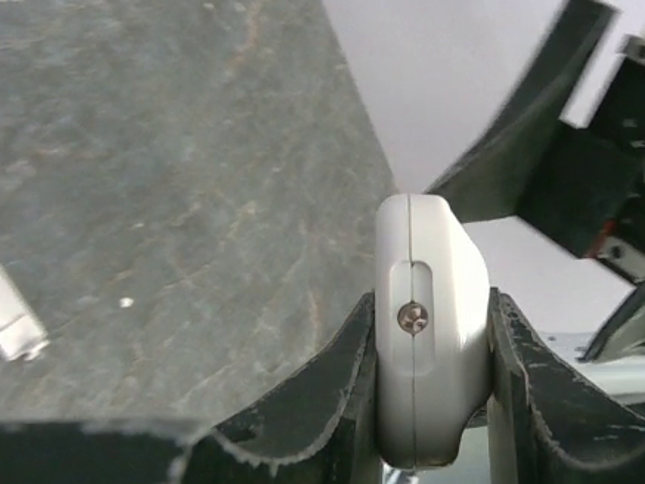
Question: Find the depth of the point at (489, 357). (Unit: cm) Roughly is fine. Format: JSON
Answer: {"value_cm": 11}

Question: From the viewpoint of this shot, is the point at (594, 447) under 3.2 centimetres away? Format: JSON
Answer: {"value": false}

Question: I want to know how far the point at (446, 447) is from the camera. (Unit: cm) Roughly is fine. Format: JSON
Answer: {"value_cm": 10}

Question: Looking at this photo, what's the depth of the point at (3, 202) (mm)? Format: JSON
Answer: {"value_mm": 383}

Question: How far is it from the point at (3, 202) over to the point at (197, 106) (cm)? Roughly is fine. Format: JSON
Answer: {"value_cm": 19}

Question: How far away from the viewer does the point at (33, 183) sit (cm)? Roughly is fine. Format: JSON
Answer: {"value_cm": 40}

